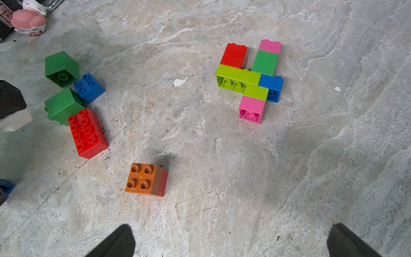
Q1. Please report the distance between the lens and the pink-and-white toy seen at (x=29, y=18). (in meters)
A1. 0.41

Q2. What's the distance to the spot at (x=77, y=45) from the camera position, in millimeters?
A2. 400

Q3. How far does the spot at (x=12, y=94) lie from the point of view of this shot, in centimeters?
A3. 26

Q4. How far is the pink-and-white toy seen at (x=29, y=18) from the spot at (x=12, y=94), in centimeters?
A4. 24

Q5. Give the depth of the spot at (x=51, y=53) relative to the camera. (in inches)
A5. 16

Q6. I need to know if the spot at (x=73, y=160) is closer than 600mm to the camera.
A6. yes

